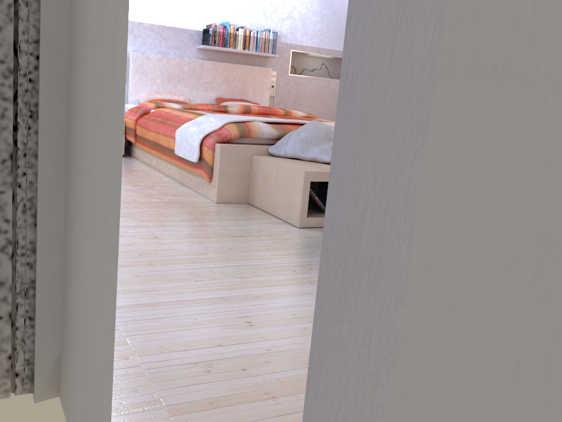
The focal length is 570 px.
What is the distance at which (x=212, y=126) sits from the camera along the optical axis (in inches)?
144

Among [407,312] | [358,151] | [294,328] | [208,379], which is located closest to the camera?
[407,312]

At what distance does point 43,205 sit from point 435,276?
77 centimetres

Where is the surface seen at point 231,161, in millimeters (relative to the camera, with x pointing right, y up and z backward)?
(-302, 300, -3445)

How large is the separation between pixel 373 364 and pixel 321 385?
0.16 meters

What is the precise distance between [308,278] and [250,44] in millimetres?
4665

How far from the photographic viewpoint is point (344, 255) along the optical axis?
90cm

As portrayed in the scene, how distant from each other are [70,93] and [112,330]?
50 centimetres

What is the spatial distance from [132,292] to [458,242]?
1305 mm

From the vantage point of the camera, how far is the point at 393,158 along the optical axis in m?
0.79

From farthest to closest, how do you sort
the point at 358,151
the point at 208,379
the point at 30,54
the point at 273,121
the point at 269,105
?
the point at 269,105 > the point at 273,121 > the point at 208,379 > the point at 30,54 > the point at 358,151

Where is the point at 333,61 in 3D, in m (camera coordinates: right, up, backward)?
(0.70, 1.96, -7.46)

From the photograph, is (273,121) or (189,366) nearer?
(189,366)

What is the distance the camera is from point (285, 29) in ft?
22.0

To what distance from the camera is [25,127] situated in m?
1.10

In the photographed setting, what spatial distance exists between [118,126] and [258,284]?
4.52ft

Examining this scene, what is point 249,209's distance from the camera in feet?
11.1

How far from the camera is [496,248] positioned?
0.84 m

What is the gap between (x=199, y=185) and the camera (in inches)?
146

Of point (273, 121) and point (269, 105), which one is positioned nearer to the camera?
point (273, 121)

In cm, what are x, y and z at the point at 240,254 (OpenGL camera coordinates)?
(-17, -18, -242)

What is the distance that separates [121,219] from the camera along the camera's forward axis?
281 cm

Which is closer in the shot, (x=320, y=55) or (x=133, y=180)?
(x=133, y=180)
